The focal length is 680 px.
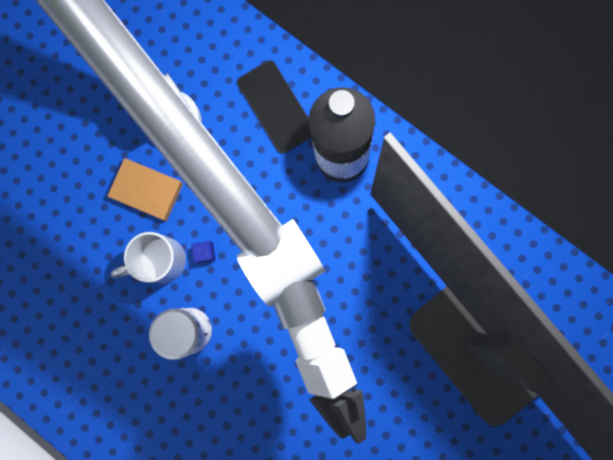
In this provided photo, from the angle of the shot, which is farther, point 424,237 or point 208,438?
point 208,438

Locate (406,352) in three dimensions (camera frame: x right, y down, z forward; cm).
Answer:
(16.0, 19.6, 108.4)

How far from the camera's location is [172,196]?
3.634ft

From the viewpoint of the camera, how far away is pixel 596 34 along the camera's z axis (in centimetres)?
200.0

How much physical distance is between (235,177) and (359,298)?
17.06 inches

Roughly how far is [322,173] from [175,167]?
1.415 ft

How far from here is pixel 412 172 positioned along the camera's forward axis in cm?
66.2

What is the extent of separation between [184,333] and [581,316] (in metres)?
0.624

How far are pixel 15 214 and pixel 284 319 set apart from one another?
615 millimetres

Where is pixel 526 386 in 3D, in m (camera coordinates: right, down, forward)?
(0.266, 0.189, 0.815)

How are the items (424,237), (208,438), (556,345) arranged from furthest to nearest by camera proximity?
(208,438) > (424,237) > (556,345)

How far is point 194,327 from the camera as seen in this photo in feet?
3.271

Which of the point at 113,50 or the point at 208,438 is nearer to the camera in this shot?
the point at 113,50

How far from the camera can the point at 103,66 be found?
2.247ft

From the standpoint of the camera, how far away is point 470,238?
2.134 ft

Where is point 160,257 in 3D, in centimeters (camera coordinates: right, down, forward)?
(-24.2, 4.6, 111.8)

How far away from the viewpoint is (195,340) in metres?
0.997

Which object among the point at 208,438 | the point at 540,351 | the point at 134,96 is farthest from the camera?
the point at 208,438

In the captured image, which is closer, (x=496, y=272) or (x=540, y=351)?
(x=496, y=272)

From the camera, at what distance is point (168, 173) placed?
1136 mm

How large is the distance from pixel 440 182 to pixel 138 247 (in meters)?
0.502

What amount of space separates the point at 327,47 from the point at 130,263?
1203 mm

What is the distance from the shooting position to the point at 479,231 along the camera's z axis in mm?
1097
